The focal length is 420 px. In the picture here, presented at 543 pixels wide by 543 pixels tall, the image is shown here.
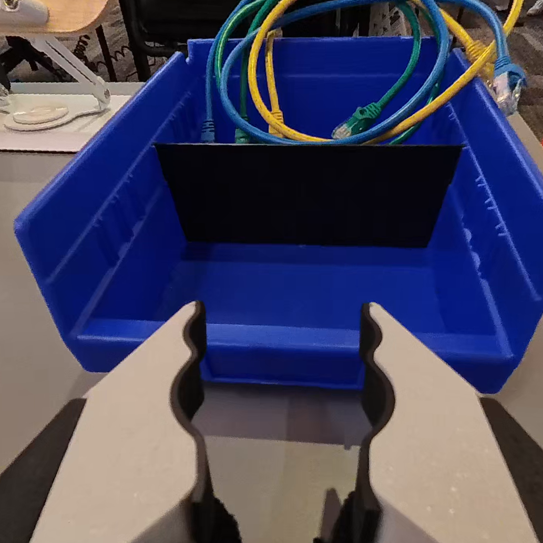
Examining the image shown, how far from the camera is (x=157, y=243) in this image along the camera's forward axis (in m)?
0.293

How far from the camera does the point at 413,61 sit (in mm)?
335

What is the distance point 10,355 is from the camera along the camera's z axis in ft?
0.850

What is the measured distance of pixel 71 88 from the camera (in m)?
0.668

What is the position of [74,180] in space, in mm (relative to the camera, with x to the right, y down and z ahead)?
(-92, -39, 214)

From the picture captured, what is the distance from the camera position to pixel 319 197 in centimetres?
30.3

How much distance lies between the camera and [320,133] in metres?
0.411

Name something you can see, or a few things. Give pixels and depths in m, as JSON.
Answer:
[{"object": "black divider", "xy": [307, 193], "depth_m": 0.302}, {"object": "blue bin", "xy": [67, 247], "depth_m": 0.203}]

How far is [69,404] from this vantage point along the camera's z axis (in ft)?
0.290

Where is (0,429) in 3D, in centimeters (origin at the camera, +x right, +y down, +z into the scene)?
(-14.3, 8.6, 21.7)

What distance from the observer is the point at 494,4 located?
4208mm
